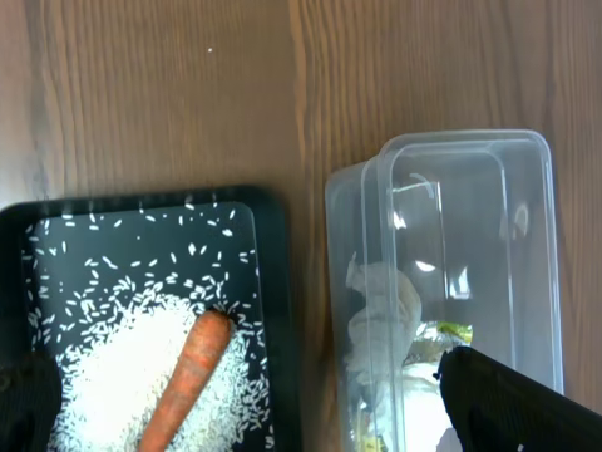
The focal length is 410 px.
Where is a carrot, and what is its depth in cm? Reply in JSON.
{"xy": [192, 389], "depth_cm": 28.6}
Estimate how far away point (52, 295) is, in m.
0.281
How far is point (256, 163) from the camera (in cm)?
32.0
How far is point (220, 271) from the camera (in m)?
0.312
